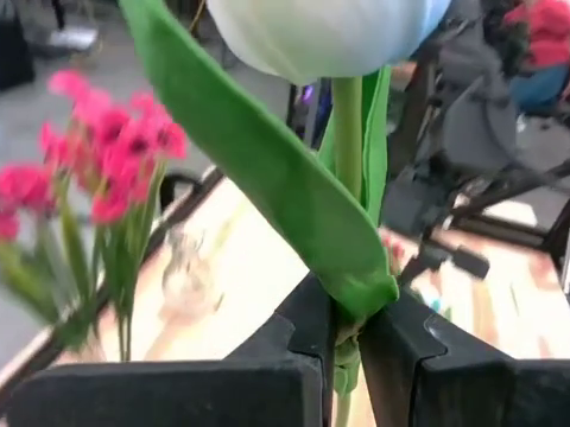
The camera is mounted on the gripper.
Along the camera's viewing axis, the white tulip @ (323, 30) is 6.8cm out.
The camera's distance to pixel (103, 126) comes out to 23.4cm.
The estimated distance from pixel (562, 319) to the white tulip @ (323, 30) is 76.6cm.
Measured from the camera, pixel (0, 299) is 156.2cm away.
